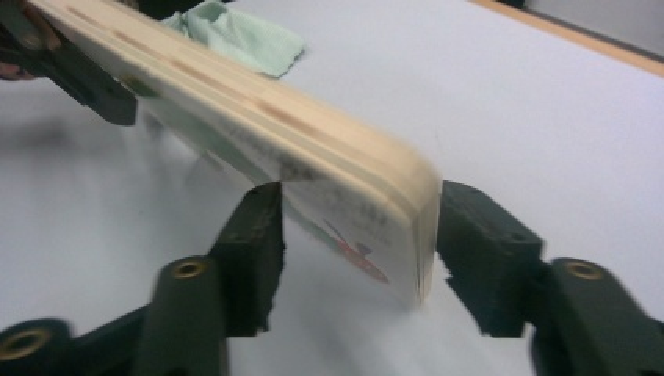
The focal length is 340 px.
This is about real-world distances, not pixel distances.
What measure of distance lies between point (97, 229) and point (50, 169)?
0.081m

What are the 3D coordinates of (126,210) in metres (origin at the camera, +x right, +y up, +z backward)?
(-0.132, -0.015, -0.217)

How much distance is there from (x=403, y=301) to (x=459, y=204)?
97 millimetres

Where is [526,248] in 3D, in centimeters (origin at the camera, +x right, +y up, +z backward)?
(3.9, -1.2, -6.7)

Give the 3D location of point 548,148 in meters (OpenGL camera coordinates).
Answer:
(0.149, 0.027, -0.232)

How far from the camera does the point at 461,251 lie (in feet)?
0.271

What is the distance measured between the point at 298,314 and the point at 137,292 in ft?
0.290

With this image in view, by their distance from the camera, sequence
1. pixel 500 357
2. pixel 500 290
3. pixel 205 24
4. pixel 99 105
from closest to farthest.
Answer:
pixel 500 290 → pixel 500 357 → pixel 99 105 → pixel 205 24

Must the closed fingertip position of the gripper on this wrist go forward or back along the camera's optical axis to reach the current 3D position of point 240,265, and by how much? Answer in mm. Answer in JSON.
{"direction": "back", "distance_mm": 43}

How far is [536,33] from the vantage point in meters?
0.338

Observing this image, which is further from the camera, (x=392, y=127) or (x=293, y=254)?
(x=392, y=127)

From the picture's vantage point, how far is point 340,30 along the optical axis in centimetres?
36.5

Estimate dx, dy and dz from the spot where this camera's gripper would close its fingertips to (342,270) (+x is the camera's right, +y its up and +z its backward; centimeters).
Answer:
(-0.3, -3.7, -6.9)

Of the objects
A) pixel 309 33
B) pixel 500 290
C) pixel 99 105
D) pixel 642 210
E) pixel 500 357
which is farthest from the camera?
pixel 309 33

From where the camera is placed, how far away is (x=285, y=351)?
15.6cm

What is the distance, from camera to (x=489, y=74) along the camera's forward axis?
294mm

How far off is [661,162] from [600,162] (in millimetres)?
37

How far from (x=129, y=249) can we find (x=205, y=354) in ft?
0.591

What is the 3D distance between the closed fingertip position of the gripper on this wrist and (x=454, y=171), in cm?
13.3

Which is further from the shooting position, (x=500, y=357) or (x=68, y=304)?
(x=68, y=304)

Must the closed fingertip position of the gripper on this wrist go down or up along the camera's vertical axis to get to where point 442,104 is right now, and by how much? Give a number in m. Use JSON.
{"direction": "up", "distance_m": 0.073}

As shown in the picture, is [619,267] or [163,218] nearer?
[619,267]

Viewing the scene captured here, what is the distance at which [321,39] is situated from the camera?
0.353 metres

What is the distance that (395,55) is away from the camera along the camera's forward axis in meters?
0.323

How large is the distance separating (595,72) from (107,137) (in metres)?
0.408

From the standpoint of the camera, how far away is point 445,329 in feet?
0.521

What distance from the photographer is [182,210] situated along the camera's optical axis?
8.44 inches
